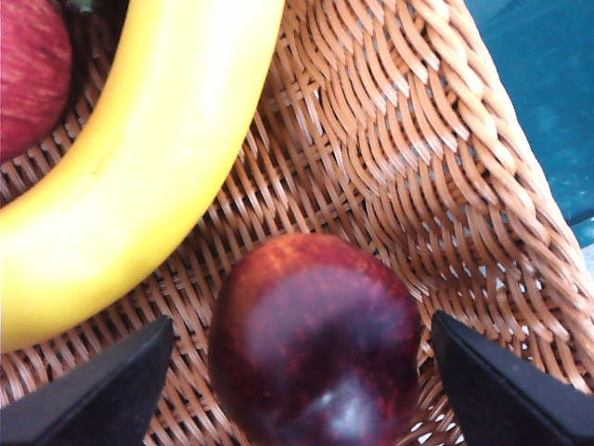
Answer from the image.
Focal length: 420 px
does the yellow banana located at (138,157) exceed 5 centimetres in distance from the camera
Yes or no?
yes
The red apple-like fruit located at (29,75): less than 4 centimetres from camera? Yes or no?
no
How far are the yellow banana located at (138,157) and the red apple-like fruit located at (29,75) from each other, in centimeters? A rough figure will do.
4 centimetres
Estimate how far from the lens the plum located at (316,339) is. In centimeters, please. A rough figure will do.
10 centimetres
Does the surface at (225,145) lie farther from the camera than the surface at (536,30)? Yes or no?
no
Depth to the surface at (49,379), please. In centimeters, please. A rough figure will do.
15 centimetres
